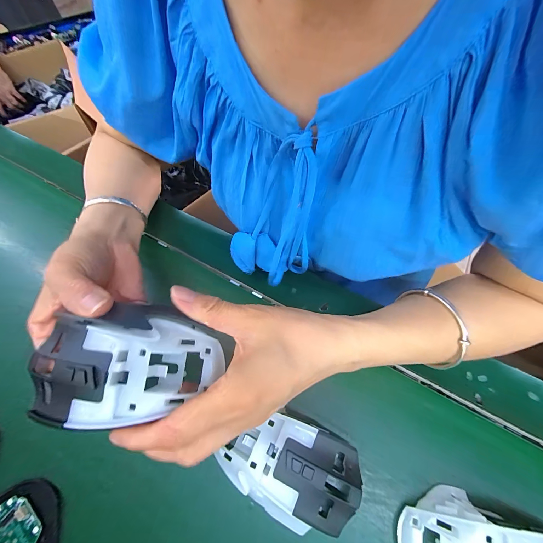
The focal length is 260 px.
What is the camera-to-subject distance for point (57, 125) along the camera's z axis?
2.845 ft

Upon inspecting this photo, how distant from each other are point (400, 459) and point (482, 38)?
10.46 inches

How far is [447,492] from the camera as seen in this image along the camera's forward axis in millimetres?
189

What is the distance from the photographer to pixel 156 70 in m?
0.188

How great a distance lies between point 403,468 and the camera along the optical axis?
0.201 metres

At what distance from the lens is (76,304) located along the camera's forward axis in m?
0.153

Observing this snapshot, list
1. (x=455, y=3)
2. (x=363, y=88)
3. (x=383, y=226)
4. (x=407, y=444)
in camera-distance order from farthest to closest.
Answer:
(x=407, y=444)
(x=383, y=226)
(x=363, y=88)
(x=455, y=3)

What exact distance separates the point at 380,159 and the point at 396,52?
49 mm

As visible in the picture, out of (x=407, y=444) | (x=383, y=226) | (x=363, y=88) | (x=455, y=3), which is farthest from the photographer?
(x=407, y=444)

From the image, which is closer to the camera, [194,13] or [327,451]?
[194,13]

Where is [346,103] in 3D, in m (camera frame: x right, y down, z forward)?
(0.043, -0.095, 0.146)

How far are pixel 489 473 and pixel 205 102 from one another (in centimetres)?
35.1

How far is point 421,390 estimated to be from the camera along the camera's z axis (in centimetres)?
22.4

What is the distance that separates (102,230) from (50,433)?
183 millimetres

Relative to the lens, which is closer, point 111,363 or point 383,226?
point 111,363

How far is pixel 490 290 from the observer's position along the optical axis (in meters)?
0.225

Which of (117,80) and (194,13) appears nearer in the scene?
(194,13)

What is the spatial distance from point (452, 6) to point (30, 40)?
183.7 centimetres

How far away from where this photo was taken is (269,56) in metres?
0.154

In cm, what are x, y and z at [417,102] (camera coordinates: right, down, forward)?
(7.4, -8.6, 13.0)

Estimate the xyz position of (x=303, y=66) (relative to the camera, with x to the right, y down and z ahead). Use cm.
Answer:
(1.9, -11.7, 14.7)

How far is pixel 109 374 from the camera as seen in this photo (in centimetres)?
13.9

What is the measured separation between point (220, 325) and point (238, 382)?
3.8cm
